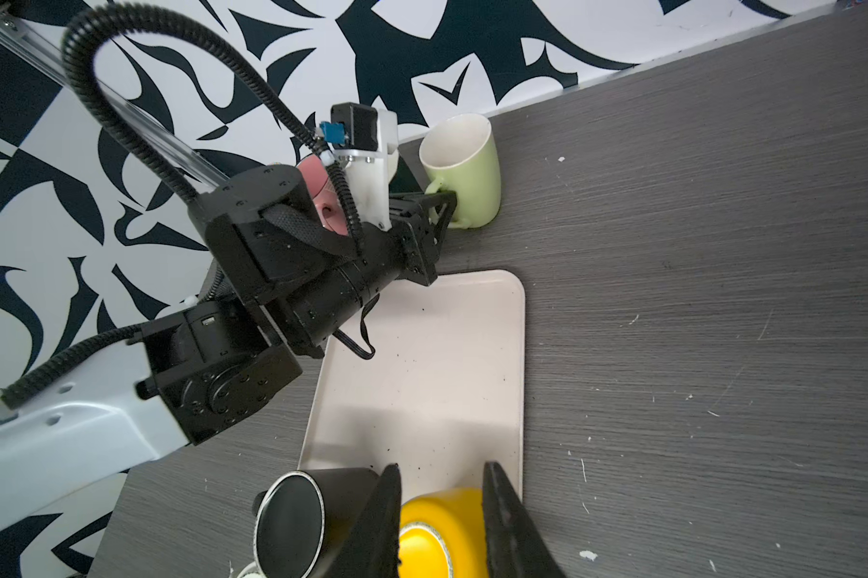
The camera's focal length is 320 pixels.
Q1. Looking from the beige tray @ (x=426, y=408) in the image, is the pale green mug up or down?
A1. Up

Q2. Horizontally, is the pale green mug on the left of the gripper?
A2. No

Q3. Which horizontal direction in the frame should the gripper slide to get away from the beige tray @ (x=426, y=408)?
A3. Right

